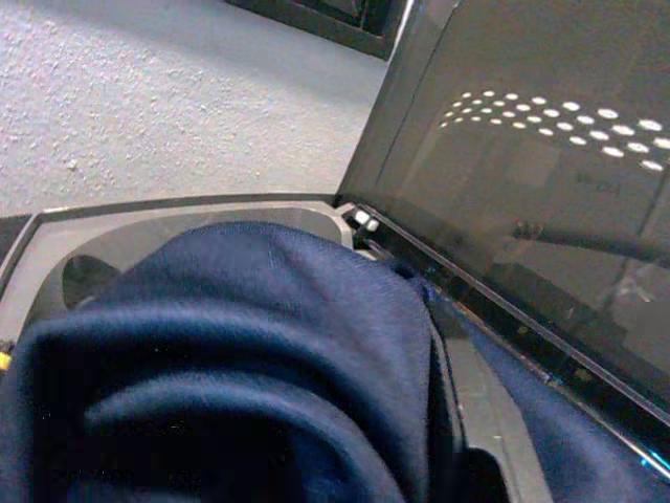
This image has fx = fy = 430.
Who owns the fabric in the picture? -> I can't tell from the photo who owns it.
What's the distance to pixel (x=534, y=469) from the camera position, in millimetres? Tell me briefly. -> 62 millimetres, roughly.
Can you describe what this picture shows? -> Dark blue fabric is bunched up in the opening of a grey appliance, with a dark, glossy lid raised beside it and a rough, pale wall behind.
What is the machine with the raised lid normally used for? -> Probably washing clothes
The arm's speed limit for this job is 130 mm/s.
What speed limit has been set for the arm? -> The arm's speed limit is 130 mm/s.
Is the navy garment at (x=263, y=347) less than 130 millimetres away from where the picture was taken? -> Yes
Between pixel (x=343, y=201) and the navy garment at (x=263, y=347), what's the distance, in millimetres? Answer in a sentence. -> I get 399 millimetres.
